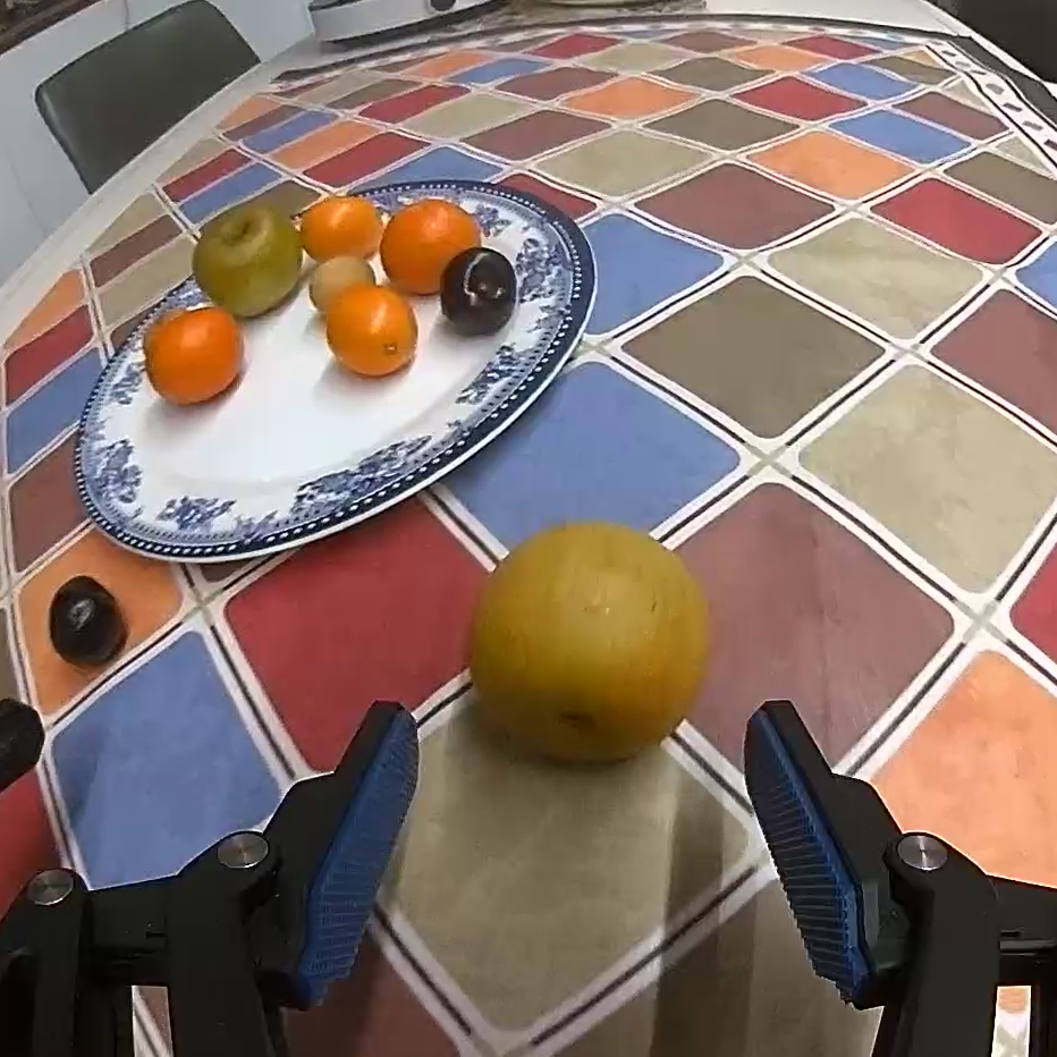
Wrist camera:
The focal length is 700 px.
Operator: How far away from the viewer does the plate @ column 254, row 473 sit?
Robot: 210 millimetres
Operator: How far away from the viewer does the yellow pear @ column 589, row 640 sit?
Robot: 120 millimetres
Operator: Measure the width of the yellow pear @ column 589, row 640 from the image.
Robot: 45 millimetres
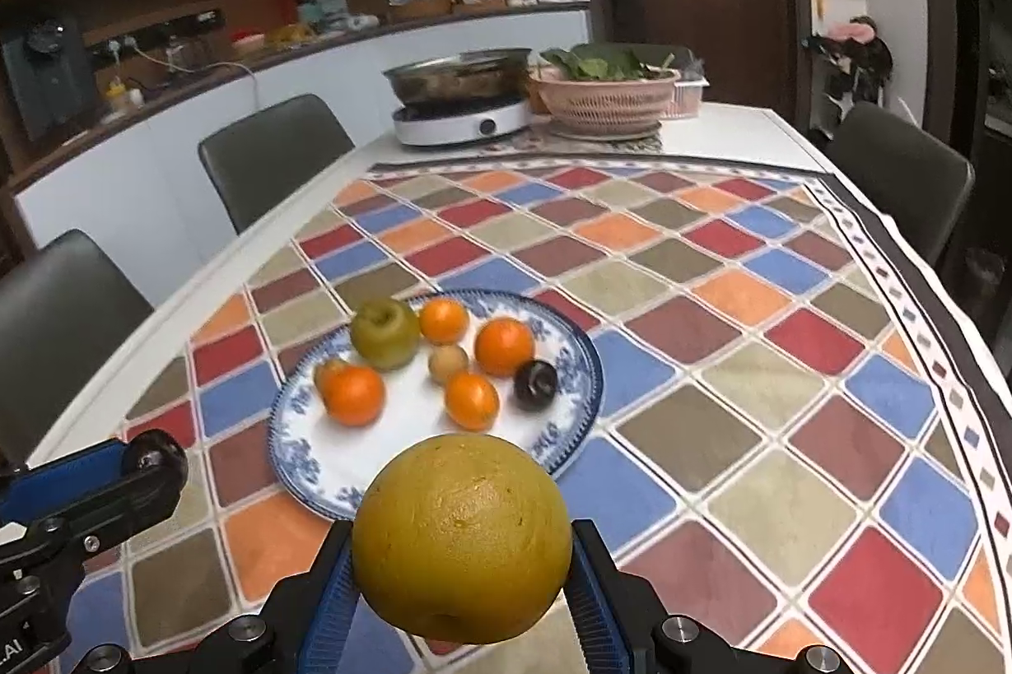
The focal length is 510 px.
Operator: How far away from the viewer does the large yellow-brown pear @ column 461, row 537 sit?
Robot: 96 millimetres
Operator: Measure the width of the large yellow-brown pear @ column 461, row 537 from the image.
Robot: 48 millimetres
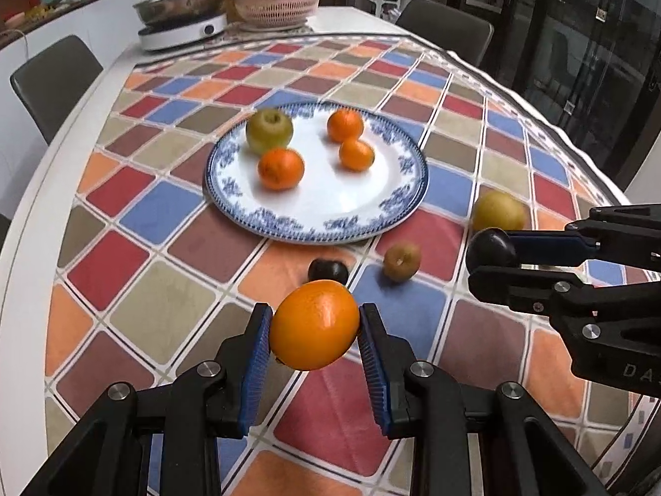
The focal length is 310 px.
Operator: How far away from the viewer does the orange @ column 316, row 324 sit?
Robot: 102 millimetres
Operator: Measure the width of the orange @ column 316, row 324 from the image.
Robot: 36 millimetres
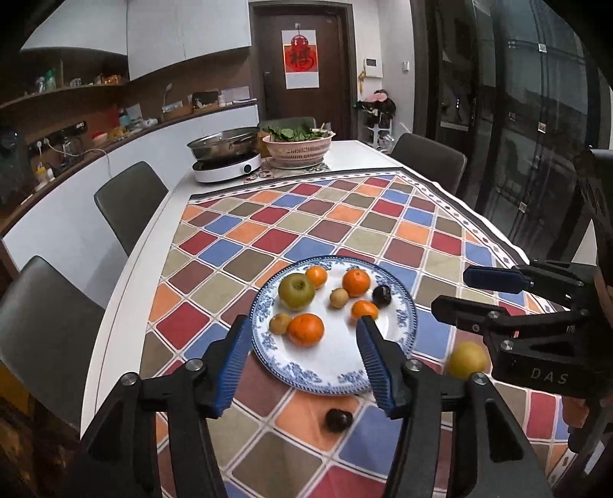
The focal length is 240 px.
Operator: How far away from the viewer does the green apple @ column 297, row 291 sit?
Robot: 284 millimetres
